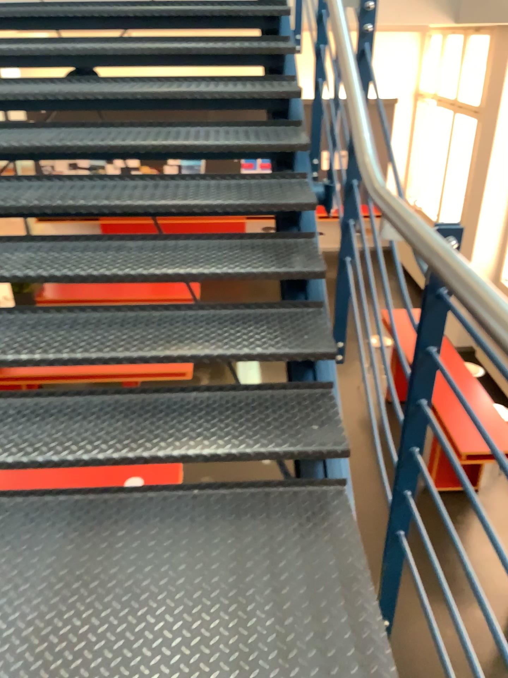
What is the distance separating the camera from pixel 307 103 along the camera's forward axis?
256 centimetres

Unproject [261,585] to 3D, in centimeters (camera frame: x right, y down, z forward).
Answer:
(2, 66, 149)

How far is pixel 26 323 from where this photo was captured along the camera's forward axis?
2031 millimetres

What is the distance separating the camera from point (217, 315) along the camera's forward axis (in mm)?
2094

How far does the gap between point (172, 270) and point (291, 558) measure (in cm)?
108

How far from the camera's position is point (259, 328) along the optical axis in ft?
6.66

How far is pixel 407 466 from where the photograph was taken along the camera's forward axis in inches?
52.4

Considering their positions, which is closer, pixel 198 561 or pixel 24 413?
pixel 198 561

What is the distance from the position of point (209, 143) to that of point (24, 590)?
1.93 metres

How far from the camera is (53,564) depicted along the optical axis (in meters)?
1.54

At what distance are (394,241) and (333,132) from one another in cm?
33

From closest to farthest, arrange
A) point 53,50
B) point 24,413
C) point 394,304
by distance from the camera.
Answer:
point 394,304 < point 24,413 < point 53,50

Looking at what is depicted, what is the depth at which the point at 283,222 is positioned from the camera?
90.3 inches

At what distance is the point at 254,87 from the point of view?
2.80m

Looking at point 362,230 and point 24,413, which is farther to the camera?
point 24,413

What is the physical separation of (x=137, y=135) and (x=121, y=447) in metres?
1.50

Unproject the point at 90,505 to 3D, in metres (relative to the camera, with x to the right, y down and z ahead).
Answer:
(-0.49, 0.53, 1.73)

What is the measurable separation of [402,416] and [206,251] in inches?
43.8

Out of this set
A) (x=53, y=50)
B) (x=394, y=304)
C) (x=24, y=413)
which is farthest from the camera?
(x=53, y=50)

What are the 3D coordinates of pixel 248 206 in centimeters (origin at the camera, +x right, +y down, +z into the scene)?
(-2, -50, 227)

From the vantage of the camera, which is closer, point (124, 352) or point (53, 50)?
point (124, 352)

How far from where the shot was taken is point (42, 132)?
7.96 ft

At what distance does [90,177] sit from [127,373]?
3.16ft
